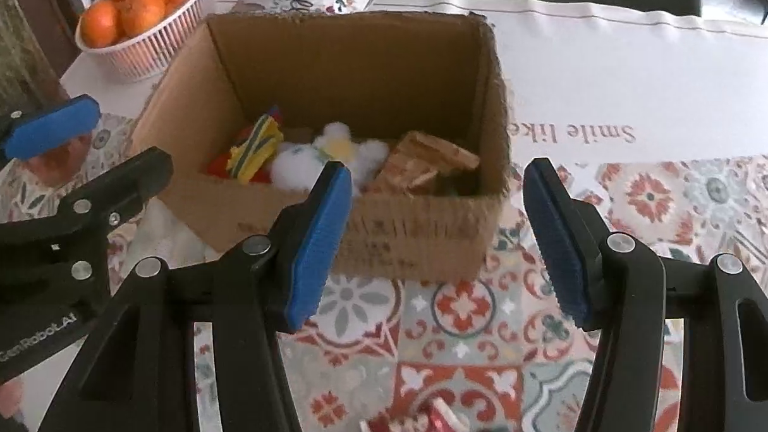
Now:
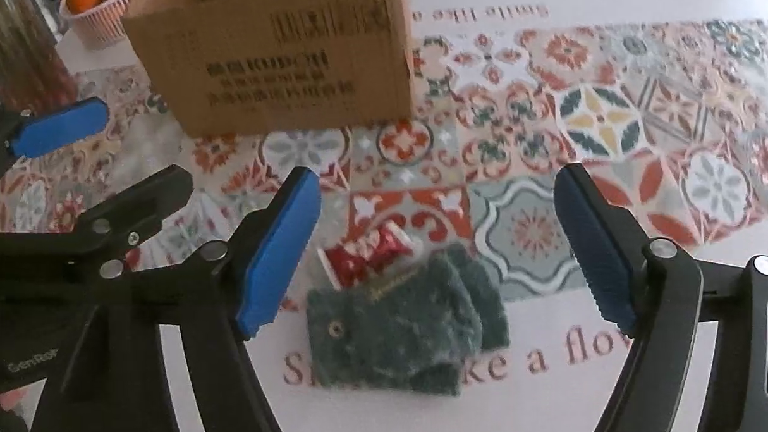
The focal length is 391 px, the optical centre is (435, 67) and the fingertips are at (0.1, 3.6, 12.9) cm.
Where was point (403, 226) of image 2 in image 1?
[451, 404]
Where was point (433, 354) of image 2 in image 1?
out of view
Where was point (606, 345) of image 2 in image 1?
out of view
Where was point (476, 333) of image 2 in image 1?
out of view
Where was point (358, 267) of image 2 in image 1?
out of view
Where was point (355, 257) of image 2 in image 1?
out of view
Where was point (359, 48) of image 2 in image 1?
[433, 246]
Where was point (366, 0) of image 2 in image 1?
[455, 219]
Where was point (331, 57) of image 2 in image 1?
[395, 247]
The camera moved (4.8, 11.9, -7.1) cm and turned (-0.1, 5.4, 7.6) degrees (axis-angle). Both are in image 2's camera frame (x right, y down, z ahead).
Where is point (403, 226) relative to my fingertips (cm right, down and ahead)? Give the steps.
Same point in image 1: (451, 404)
Lens distortion: too large to triangulate
Depth ≈ 27.5 cm
Right of the camera ≈ -2.4 cm
Down from the camera ≈ 11.9 cm
From the fingertips = (right, down, depth) − fingertips = (-2.4, 11.9, 27.5) − (0.1, 3.6, 12.9) = (-2.5, 8.3, 14.6) cm
Between the fingers? no
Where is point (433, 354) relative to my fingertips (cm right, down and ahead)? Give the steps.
Same point in image 1: out of view, so can't triangulate
Depth ≈ 17.6 cm
Right of the camera ≈ -0.1 cm
Down from the camera ≈ 16.1 cm
From the fingertips = (right, down, depth) − fingertips = (-0.1, 16.1, 17.6) − (0.1, 3.6, 12.9) = (-0.2, 12.5, 4.7) cm
Between the fingers? no
